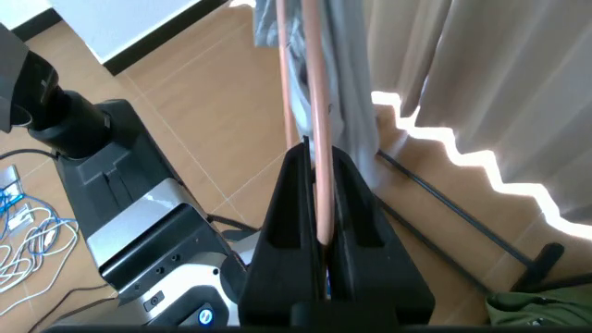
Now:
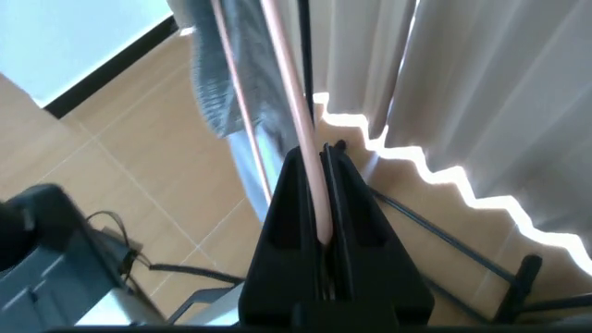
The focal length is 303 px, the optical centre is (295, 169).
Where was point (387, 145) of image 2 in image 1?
[417, 124]
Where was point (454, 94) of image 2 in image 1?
[491, 70]
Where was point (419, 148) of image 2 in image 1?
[450, 129]
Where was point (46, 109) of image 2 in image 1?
[105, 66]
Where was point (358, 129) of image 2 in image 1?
[390, 107]
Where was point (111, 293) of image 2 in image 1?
[166, 181]
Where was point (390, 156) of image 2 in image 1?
[420, 136]
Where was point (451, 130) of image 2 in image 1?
[485, 109]
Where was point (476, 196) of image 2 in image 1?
[504, 181]
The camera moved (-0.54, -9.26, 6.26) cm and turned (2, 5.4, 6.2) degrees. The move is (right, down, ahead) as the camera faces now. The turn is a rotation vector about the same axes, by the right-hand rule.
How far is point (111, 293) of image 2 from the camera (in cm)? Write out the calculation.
Same point in image 1: (166, 181)
Lens distortion: small
Without the rotation = (166, 181) rotated by (-2, -5.4, -6.2) degrees = (133, 209)
Disparity in y = 209 - 293 = -84 px
Pixels from centre = 209 - 169 = 40 px
Depth = (focal length × move down - pixels from centre × move ahead) / disparity = (303 × (-9.26) - 40 × 6.26) / (-84) = (-2805.78 - 250.4) / (-84) = -3056.18 / (-84) = 36.4 cm
